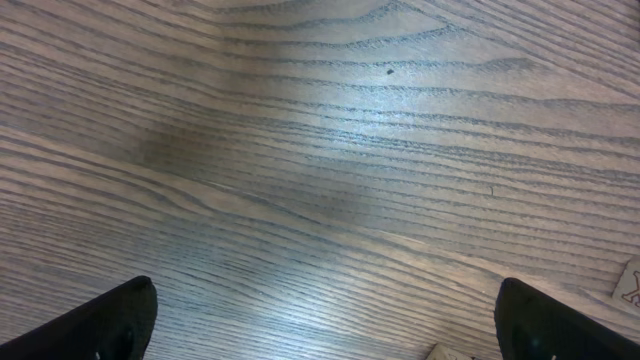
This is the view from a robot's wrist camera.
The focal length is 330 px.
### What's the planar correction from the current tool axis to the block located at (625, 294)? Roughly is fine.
right by 8 inches, down by 4 inches

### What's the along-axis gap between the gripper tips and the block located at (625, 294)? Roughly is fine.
around 4 inches

